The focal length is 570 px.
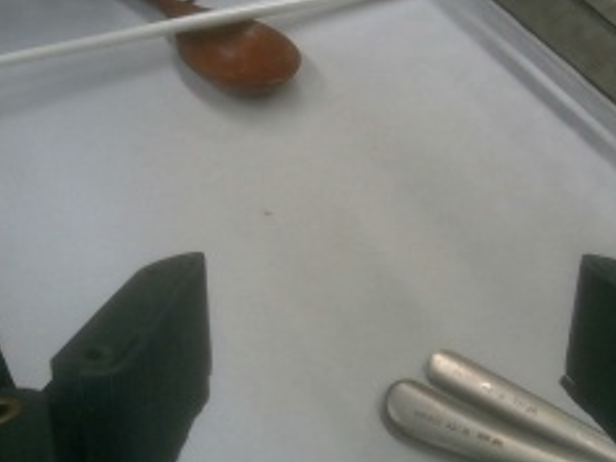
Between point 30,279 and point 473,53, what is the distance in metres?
0.211

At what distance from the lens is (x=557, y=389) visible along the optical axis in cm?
18.8

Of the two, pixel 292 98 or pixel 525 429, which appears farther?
pixel 292 98

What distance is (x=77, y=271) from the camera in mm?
221

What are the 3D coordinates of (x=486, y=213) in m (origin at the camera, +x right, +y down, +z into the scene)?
(0.071, -0.007, 0.222)

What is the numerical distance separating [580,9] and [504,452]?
0.177m

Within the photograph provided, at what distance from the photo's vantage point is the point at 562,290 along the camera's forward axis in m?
0.205

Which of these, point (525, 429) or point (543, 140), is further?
point (543, 140)

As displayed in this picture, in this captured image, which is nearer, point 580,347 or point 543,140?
point 580,347

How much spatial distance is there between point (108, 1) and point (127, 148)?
0.299 feet

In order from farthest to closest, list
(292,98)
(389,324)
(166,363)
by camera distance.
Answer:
(292,98) > (389,324) > (166,363)

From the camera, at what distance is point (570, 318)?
0.200 m

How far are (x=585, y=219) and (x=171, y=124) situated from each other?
17.6cm

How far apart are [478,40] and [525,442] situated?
0.591ft

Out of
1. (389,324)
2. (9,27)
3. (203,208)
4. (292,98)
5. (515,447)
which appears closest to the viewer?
(515,447)

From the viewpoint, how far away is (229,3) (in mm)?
284

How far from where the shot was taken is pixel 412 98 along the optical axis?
0.251 metres

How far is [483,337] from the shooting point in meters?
0.198

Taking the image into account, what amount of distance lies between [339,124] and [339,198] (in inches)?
1.45

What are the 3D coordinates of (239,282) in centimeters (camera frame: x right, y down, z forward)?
(-2.5, 1.9, 21.4)

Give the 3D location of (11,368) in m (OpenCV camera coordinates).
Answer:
(-0.104, 0.049, 0.203)

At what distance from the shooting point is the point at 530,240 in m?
0.215

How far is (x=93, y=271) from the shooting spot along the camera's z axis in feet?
0.723
